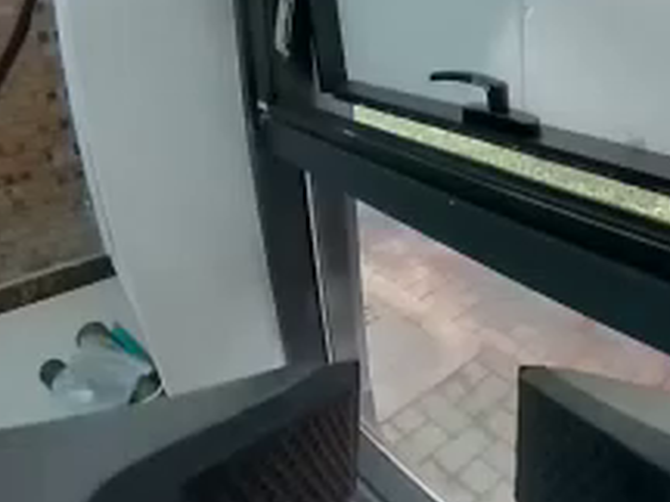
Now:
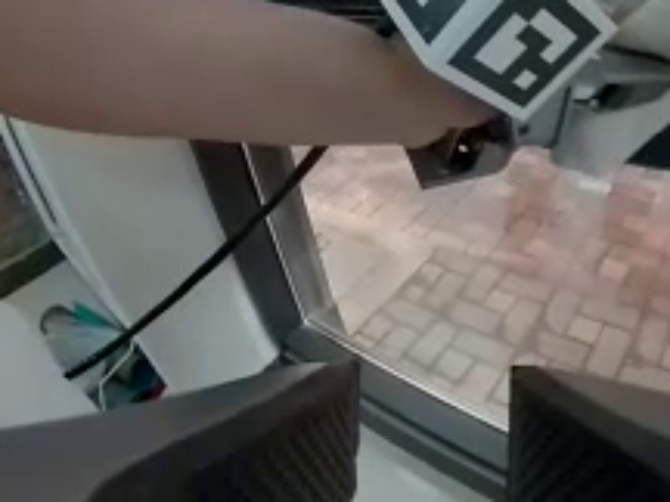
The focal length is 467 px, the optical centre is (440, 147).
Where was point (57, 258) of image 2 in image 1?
[107, 273]
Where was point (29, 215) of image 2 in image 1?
[90, 226]
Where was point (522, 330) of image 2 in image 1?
hidden
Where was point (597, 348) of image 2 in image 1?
hidden
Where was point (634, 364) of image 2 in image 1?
out of view
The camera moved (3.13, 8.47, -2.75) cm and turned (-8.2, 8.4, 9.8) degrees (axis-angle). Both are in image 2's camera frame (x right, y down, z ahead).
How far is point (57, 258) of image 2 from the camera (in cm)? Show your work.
Match in image 1: (107, 273)
Lens distortion: too large to triangulate
Depth by eye ≈ 156.6 cm
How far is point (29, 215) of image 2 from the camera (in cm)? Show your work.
Match in image 1: (90, 226)
Lens distortion: too large to triangulate
Depth by eye ≈ 147.1 cm
